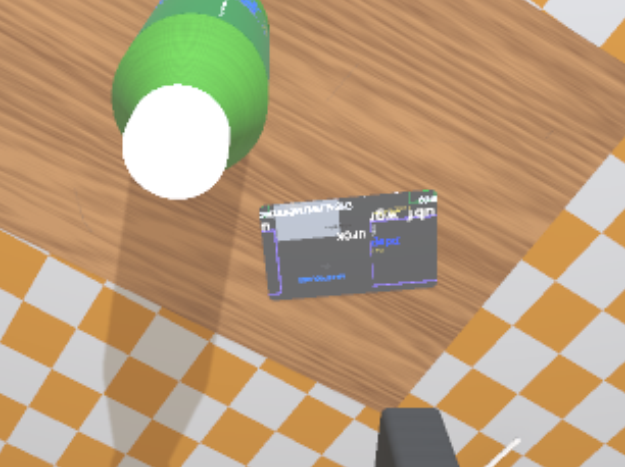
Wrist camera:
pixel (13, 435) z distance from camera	45.3 cm
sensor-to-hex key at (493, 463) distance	47.0 cm
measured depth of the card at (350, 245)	40.7 cm
